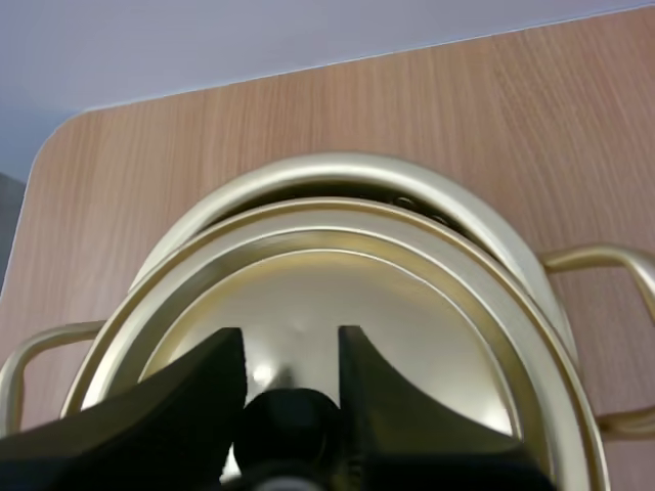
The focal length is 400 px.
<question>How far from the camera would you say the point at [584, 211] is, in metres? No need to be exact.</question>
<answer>0.20 metres.</answer>
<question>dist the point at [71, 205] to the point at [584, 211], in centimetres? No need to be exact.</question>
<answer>32 centimetres.</answer>
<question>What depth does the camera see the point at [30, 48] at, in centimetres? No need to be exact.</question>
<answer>24 centimetres.</answer>
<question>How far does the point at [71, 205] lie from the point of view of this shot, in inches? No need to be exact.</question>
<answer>11 inches.</answer>
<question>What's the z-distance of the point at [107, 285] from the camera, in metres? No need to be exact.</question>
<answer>0.25 metres.</answer>
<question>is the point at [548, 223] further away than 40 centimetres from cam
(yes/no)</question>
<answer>No.</answer>
